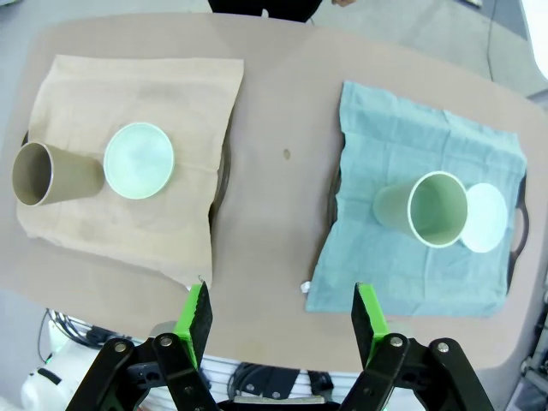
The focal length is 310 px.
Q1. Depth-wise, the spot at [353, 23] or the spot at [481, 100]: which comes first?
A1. The spot at [481, 100].

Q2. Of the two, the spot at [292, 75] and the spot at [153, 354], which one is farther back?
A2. The spot at [292, 75].

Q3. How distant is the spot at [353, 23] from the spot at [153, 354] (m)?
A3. Approximately 1.65 m.

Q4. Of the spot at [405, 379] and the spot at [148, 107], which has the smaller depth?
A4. The spot at [405, 379].

